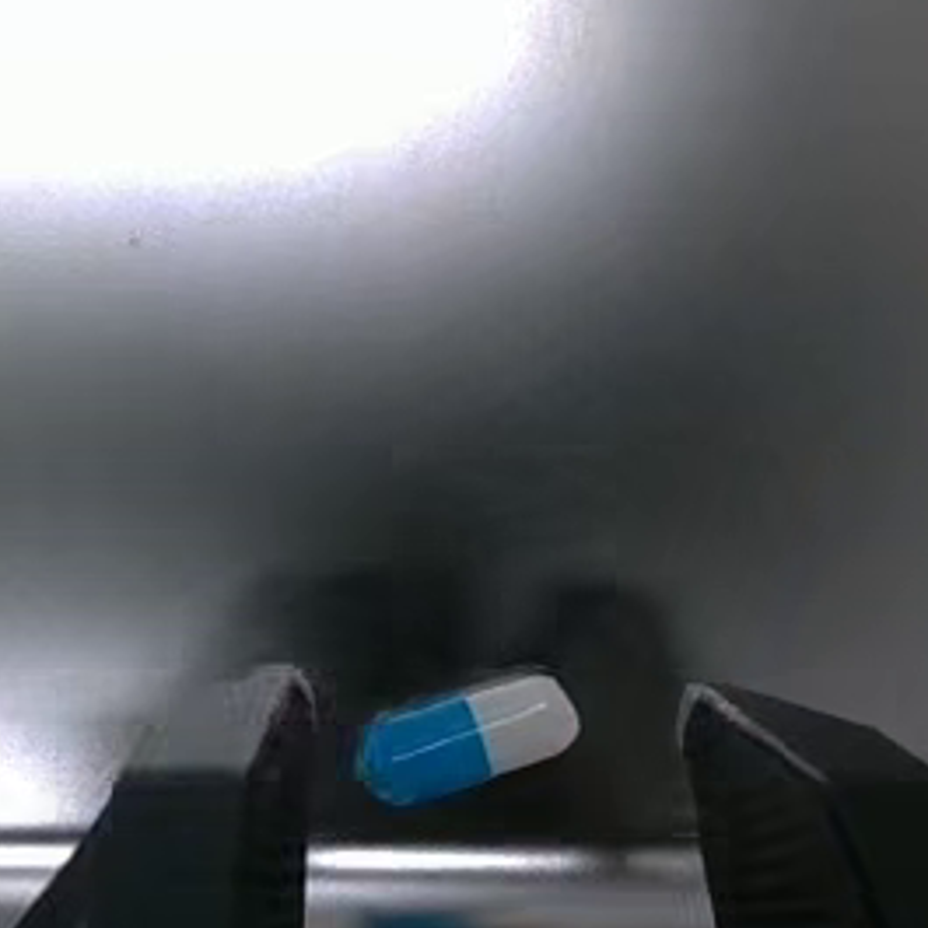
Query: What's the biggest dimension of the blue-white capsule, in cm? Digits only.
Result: 1.9
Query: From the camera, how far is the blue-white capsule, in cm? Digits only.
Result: 11.8
